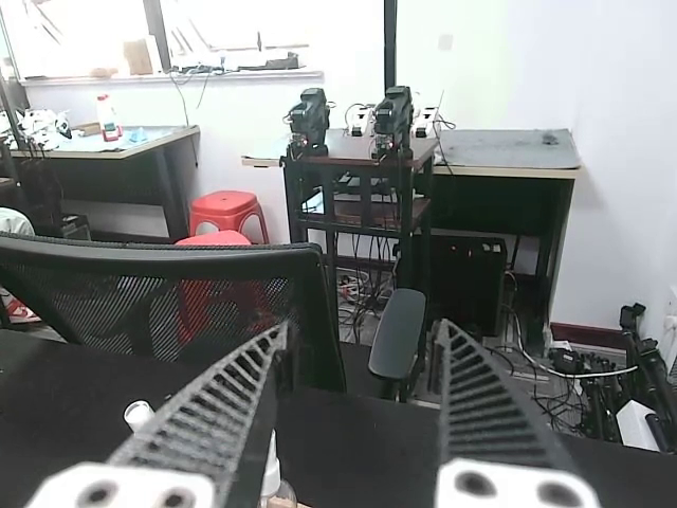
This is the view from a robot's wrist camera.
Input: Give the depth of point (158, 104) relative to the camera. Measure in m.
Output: roughly 2.205 meters
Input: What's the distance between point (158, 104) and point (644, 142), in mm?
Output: roughly 1932 millimeters
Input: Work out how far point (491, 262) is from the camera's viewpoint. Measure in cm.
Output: roughly 160.5 centimeters
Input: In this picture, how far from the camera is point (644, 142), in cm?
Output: roughly 145.0 centimeters
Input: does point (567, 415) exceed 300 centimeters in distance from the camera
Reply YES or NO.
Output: NO
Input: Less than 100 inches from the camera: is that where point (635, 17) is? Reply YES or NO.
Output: YES
